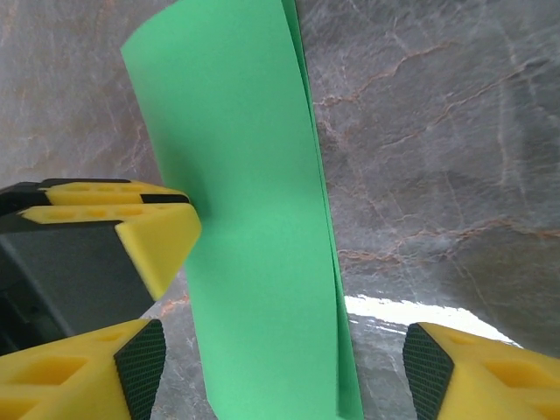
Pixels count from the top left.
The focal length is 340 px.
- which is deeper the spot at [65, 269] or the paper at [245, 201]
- the paper at [245, 201]
